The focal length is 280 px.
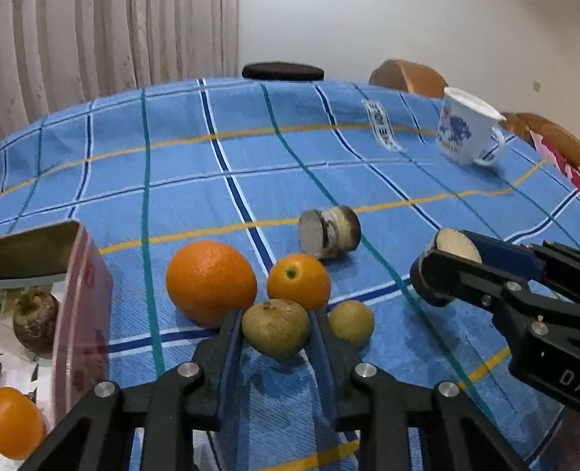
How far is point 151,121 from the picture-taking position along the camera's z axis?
0.291m

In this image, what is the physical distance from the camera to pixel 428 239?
0.213m

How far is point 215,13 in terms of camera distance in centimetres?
156.2

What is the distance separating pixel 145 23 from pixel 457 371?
5.459ft

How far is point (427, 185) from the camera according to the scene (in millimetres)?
283

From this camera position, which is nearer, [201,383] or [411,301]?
[201,383]

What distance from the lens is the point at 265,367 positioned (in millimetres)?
129

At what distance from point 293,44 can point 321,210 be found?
2.527 meters

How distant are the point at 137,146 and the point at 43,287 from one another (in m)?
0.200

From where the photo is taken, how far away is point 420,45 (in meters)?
1.844

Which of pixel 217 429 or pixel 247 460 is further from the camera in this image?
pixel 247 460

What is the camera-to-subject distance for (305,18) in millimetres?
1896

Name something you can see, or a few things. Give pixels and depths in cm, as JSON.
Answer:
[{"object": "smaller fruit", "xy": [352, 322], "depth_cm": 13.3}, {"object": "bench", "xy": [283, 71], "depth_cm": 174.1}, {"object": "open tin", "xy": [86, 277], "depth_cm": 11.8}, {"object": "brownish fruit", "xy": [276, 328], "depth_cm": 10.4}]

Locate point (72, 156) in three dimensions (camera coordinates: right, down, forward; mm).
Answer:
(-262, -99, 256)

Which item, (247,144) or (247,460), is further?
(247,144)

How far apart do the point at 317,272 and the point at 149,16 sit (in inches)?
63.81

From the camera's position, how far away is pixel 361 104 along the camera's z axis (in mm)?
361

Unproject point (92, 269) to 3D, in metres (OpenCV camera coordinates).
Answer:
(-0.110, 0.018, 0.128)
